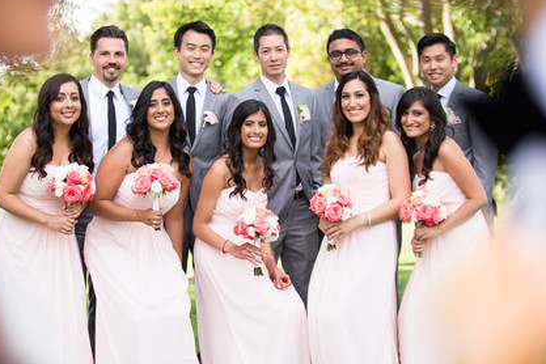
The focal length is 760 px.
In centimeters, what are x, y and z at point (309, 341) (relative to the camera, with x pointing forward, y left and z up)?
(649, -31, -134)

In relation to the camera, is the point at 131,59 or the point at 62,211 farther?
the point at 131,59

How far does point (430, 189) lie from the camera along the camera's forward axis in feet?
21.3

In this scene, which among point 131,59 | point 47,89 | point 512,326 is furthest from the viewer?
point 131,59

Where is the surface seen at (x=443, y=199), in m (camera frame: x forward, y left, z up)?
(6.48, -1.42, -0.15)

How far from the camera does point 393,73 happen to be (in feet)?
60.2

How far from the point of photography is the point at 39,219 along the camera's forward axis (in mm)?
6137

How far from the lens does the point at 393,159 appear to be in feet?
21.6

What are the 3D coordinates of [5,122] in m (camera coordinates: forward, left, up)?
(10.74, 3.83, 0.85)

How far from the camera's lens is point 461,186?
6.41m

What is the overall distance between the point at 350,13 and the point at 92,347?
1007 cm

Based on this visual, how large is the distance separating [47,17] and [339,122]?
6365 mm

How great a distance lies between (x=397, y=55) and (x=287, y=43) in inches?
294

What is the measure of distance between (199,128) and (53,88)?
1.63 meters

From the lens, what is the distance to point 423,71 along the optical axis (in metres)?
7.38

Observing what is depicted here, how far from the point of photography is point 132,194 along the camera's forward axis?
6.43 m

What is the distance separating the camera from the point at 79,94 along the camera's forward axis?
643 centimetres

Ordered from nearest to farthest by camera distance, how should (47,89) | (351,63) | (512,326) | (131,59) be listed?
(512,326) < (47,89) < (351,63) < (131,59)

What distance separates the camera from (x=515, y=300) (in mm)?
542

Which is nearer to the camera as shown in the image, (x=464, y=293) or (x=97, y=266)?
(x=464, y=293)

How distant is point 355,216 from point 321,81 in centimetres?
1501

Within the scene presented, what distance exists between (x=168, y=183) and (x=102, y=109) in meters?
1.58

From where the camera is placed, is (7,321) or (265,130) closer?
(7,321)
